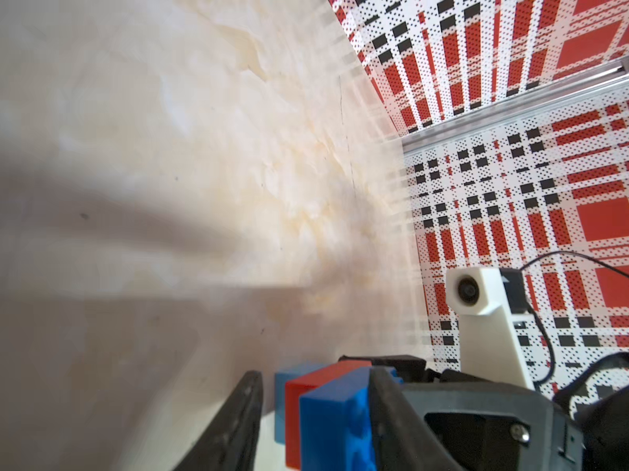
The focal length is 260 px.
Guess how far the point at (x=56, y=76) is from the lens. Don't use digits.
eighty-three millimetres
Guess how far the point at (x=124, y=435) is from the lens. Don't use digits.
eighty-four millimetres
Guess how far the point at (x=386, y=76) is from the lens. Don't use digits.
five hundred two millimetres
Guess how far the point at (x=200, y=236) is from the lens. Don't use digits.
one hundred nineteen millimetres
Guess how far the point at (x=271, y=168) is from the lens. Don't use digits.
one hundred seventy-four millimetres
